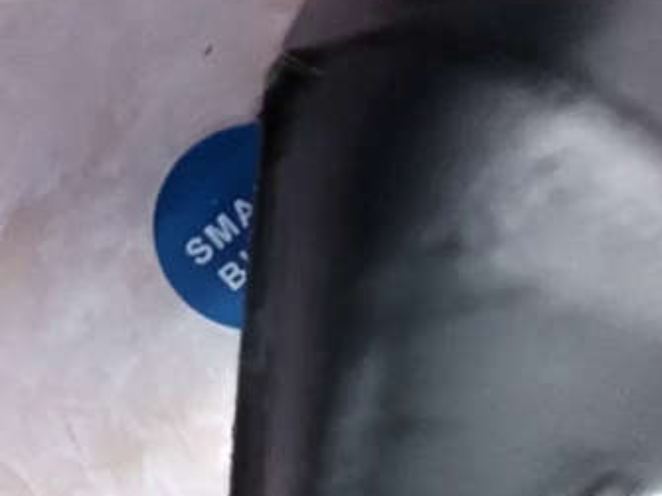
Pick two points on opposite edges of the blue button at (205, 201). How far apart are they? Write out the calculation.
Real size ≈ 4.1 cm
Endpoints: (194, 309), (212, 134)
Apparent size = √((212 - 194)² + (309 - 134)²) = 176 px
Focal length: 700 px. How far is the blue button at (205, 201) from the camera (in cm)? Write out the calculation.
Distance from the camera = focal length · real size / apparent size = 700 · 4.1 / 176 = 16.3 cm
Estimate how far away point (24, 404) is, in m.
0.17
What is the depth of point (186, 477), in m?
0.18
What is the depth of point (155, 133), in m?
0.15
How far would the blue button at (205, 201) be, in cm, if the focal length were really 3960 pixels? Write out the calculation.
Distance from the camera = focal length · real size / apparent size = 3960 · 4.1 / 176 = 92.2 cm
